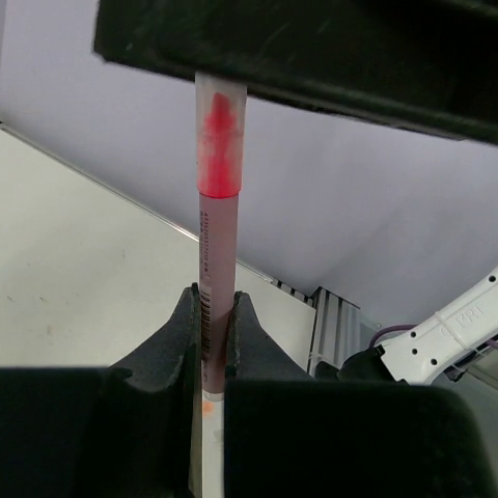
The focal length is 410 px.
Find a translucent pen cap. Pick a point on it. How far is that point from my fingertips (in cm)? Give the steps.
Where the fingertips would meet: pixel (223, 300), depth ≈ 14.9 cm
Translucent pen cap: pixel (221, 99), depth ≈ 9.5 cm
Ahead = object depth − fingertip depth = 9.5 − 14.9 = -5.4 cm
Right of the fingertips ≈ 0.2 cm
Down from the fingertips ≈ -5.3 cm
Total distance = √(ahead² + right² + down²) = √((-5.4)² + 0.2² + (-5.3)²) = 7.6 cm
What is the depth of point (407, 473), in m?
0.030
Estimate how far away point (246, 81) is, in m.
0.074
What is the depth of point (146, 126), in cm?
71.0
